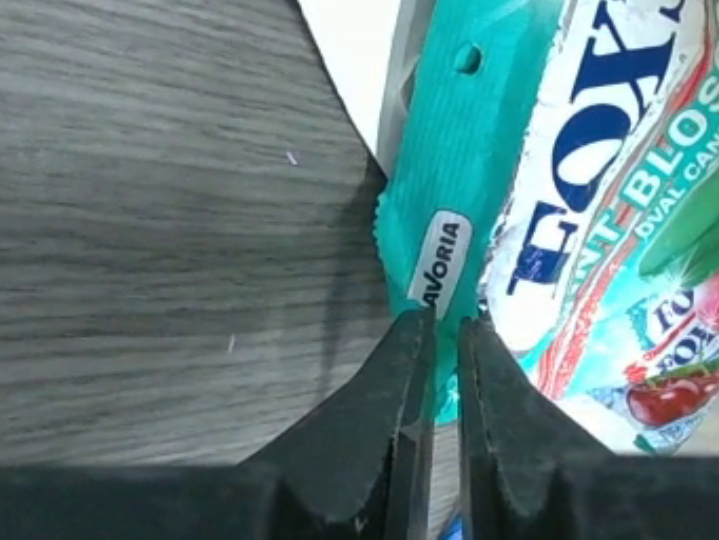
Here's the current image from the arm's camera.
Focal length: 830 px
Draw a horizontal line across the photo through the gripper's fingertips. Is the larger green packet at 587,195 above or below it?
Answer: Above.
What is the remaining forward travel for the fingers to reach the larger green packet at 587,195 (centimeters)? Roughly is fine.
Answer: 3cm forward.
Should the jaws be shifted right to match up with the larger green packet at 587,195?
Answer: yep
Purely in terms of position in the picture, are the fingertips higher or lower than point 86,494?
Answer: Higher.
